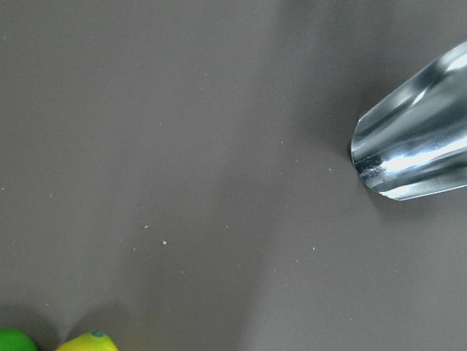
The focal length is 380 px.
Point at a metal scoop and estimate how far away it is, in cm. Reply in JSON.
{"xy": [446, 131], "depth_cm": 28.3}
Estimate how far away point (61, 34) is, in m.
0.313
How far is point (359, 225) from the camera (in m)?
0.299
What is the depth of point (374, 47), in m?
0.303
